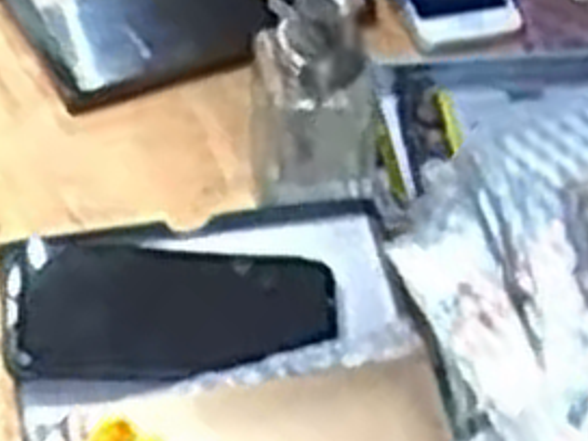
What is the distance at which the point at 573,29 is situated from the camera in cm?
90.6

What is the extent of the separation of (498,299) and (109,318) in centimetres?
19.0

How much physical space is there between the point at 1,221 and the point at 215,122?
0.125m

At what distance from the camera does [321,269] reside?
79.0cm

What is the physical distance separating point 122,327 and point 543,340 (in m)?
0.209

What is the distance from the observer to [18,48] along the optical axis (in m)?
0.869

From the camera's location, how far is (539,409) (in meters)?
0.615

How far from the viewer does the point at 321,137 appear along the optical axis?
2.679ft

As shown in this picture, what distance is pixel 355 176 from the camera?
81.7cm

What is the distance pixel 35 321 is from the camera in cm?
74.9

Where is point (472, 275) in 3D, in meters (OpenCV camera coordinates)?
(0.069, 0.021, 0.661)

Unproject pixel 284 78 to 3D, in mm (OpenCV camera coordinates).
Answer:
(-4, -62, 767)

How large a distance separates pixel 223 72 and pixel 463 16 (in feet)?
0.411

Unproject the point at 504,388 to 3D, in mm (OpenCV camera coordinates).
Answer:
(77, 62, 630)

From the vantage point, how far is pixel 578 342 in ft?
2.027

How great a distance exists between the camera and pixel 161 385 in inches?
28.95
